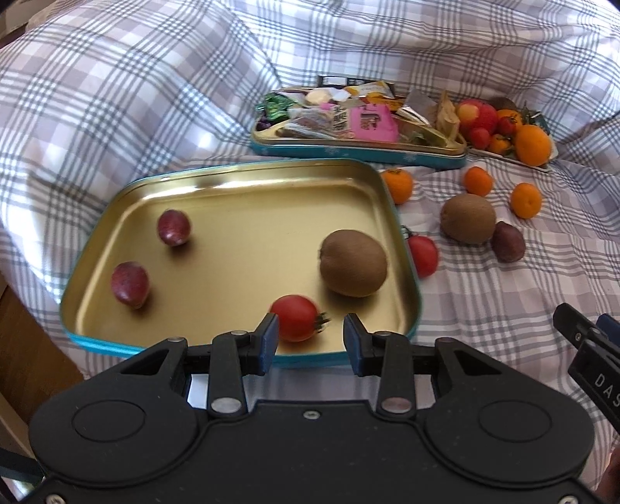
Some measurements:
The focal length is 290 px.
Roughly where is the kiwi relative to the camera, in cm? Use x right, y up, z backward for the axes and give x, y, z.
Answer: (2.9, -0.7, -20.5)
